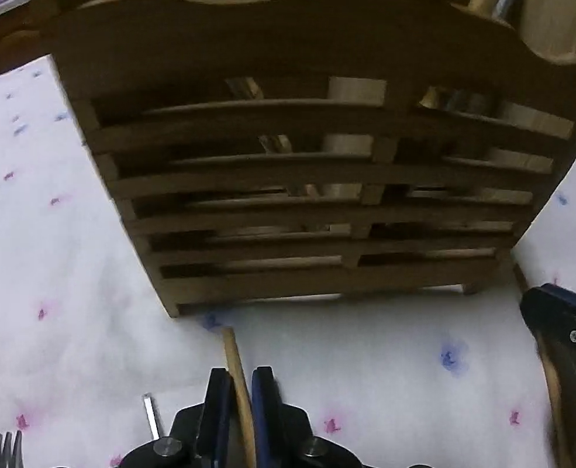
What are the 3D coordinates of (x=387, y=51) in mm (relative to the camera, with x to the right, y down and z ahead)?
(21, -37, 64)

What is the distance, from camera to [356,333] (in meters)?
0.135

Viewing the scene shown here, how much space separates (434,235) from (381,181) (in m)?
0.037

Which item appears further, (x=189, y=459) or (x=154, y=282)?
(x=154, y=282)

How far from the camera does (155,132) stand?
2.84 inches

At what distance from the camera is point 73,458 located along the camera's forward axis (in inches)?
3.61

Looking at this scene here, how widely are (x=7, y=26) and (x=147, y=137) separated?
1156mm

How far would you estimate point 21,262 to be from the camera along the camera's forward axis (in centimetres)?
14.3

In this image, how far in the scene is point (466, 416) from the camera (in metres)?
0.115

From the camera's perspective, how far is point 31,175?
184mm

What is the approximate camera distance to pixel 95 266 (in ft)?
0.474

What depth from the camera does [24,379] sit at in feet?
0.352

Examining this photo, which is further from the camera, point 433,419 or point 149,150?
point 433,419

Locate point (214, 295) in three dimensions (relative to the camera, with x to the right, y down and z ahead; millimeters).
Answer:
(-26, 22, 126)

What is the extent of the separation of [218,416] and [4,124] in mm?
304

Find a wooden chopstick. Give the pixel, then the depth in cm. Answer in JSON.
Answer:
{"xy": [233, 348], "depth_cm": 12.5}

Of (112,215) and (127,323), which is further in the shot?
(112,215)

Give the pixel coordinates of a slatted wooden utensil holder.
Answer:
(313, 184)

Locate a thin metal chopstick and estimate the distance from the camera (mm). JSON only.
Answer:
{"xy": [152, 418], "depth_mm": 106}

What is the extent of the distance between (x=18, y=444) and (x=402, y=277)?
16.3 centimetres
